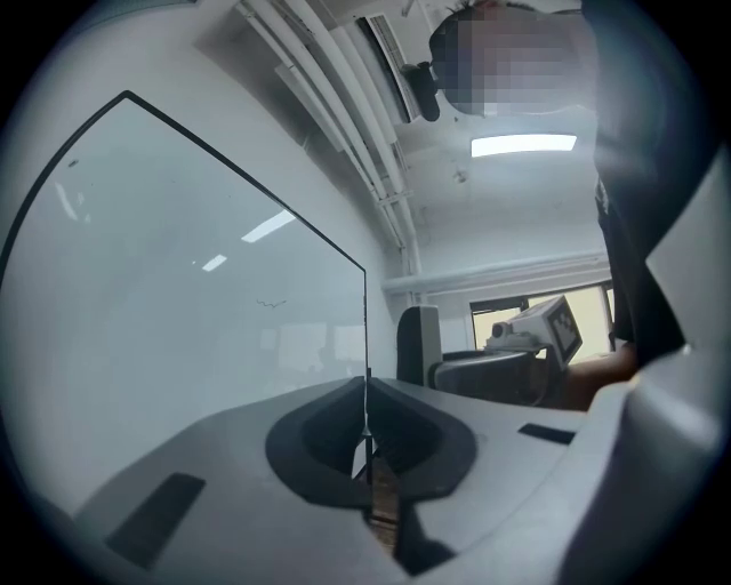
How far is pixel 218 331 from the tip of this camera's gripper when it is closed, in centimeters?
37.1

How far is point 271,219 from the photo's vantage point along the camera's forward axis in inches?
18.26

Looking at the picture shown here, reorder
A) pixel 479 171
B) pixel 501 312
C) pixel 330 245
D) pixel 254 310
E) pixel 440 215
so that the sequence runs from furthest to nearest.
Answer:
pixel 440 215
pixel 501 312
pixel 479 171
pixel 330 245
pixel 254 310

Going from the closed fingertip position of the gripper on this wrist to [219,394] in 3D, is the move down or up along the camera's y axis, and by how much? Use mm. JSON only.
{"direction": "down", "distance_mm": 161}

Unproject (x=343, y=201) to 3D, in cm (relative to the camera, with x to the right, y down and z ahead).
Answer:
(-22.3, -89.7, 158.4)

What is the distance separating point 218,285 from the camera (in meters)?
0.31

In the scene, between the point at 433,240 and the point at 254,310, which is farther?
the point at 433,240

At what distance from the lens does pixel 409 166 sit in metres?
1.90

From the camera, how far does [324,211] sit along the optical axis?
4.166ft

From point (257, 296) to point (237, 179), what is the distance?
0.33 m

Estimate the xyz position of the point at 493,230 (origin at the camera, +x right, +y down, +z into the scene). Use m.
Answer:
(1.994, -0.968, 2.242)

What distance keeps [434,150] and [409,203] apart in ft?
2.87

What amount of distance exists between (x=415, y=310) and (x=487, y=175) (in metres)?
2.90

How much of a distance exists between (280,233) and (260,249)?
9.9 cm

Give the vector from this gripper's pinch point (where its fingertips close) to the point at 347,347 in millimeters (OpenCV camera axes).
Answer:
(-91, 204, 661)

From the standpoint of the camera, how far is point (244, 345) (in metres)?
0.35

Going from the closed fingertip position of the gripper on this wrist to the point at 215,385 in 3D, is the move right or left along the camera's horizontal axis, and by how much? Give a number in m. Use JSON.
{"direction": "left", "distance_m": 0.317}

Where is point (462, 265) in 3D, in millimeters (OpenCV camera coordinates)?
(1390, -385, 2293)

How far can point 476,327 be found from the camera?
88.76 inches

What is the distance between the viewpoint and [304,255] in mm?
589

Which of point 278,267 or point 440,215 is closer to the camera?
point 278,267

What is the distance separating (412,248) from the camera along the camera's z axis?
2.31 metres

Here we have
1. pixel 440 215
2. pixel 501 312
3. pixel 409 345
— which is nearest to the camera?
pixel 409 345

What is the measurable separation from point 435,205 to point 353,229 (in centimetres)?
163.3

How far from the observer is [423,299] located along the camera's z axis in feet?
7.95

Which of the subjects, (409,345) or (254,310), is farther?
(254,310)

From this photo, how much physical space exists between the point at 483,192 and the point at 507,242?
0.85m
